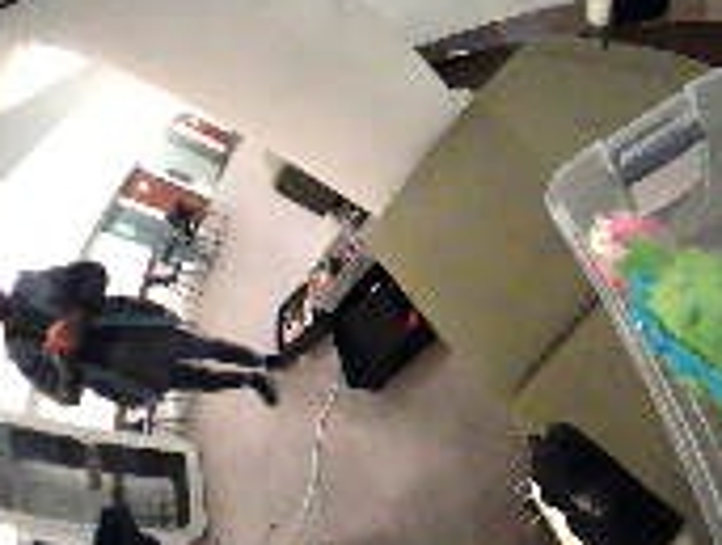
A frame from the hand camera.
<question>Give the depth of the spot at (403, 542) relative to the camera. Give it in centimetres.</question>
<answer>88.2cm.</answer>
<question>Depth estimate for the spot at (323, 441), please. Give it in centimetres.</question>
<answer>144.0cm.</answer>
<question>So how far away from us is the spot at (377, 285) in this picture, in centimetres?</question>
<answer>142.1cm.</answer>
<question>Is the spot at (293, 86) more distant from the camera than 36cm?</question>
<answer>Yes.</answer>
